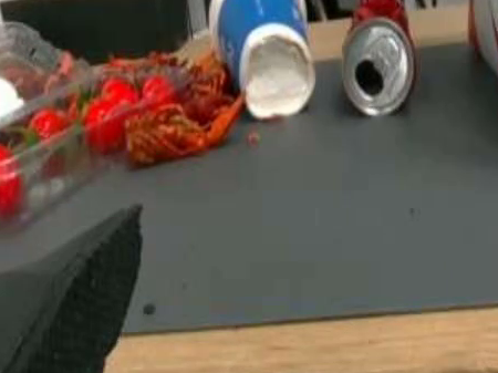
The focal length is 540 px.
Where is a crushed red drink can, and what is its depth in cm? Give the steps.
Position in the image: (380, 64)
Endpoints: (343, 52), (414, 52)
Size in pixels = 414 - 343 = 71 px
Real size ≈ 5.2 cm
Distance = focal length * real size / size in pixels = 540 * 5.2 / 71 = 39.5 cm
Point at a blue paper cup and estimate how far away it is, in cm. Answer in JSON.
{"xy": [258, 14], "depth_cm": 42.9}
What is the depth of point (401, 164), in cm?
32.5
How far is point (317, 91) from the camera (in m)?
0.48
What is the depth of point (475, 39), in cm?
51.4
